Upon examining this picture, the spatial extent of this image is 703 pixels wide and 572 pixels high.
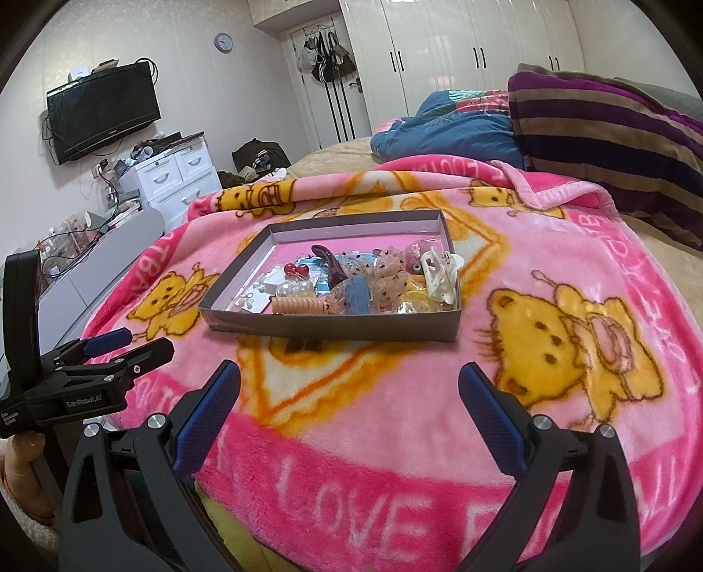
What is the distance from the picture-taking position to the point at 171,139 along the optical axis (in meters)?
1.179

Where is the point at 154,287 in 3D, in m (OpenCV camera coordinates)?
(-0.399, -0.006, 0.446)

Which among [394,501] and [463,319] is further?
[463,319]

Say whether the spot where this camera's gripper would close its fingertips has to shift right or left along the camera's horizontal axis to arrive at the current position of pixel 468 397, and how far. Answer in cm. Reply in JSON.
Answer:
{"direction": "right", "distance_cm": 4.8}

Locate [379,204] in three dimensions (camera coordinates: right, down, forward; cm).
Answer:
(6.0, -17.5, 52.9)

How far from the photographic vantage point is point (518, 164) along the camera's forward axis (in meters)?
0.502

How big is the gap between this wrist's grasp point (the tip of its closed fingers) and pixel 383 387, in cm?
10.4

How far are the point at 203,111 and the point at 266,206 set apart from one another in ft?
6.029

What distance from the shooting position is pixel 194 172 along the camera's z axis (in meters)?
1.312

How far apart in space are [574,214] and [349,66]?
3086 millimetres

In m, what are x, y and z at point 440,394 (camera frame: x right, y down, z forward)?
(0.074, 0.084, 0.201)

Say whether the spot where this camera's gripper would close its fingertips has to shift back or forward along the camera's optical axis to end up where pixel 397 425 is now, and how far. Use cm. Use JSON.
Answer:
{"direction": "forward", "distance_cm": 5.8}

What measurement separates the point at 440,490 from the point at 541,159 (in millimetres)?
634

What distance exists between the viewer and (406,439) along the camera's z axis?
0.576 ft

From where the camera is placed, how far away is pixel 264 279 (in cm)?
35.8

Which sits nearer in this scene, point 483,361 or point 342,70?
point 483,361

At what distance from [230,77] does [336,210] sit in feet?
7.834

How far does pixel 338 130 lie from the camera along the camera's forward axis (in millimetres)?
2952

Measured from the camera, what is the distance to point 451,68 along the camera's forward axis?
1.718 meters

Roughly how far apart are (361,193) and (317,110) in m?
3.103

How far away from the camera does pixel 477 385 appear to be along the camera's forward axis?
0.300 ft

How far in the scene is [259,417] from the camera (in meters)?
0.213

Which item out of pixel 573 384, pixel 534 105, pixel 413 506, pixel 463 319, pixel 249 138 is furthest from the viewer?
pixel 249 138

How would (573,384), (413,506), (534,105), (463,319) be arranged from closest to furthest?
1. (413,506)
2. (573,384)
3. (463,319)
4. (534,105)

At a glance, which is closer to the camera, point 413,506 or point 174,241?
point 413,506

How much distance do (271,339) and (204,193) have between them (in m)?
1.515

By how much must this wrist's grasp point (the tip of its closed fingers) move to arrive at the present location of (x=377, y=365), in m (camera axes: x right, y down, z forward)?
(0.024, 0.031, 0.109)
